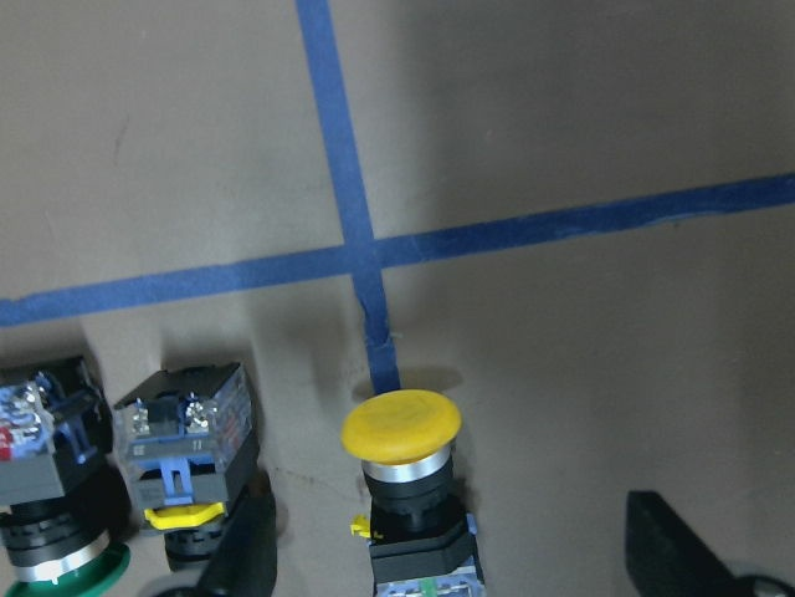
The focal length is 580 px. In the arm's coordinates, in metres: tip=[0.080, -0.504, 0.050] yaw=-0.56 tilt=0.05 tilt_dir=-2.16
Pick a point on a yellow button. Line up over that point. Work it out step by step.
Yellow button: pixel (399, 428)
Spot straight below the gripper: (441, 477)
Offset right in the picture ~ -0.013 m
Offset up in the picture ~ 0.015 m
Picture right, in the arm's axes = (cos(yaw), sin(yaw)) = (cos(-0.56), sin(-0.56)) = (0.847, -0.531)
Picture up, in the arm's axes = (-sin(yaw), cos(yaw)) = (0.531, 0.847)
Move = offset right * picture right + offset up * picture up = -0.013 * (0.847, -0.531) + 0.015 * (0.531, 0.847) = (-0.003, 0.020) m
Target = tip + move = (0.080, -0.504) + (-0.003, 0.020) = (0.077, -0.484) m
Length of the move = sqrt((-0.003)**2 + 0.020**2) = 0.02022 m
Lined up before the move (within 0.02 m)? 0.02022 >= 0.02, so no
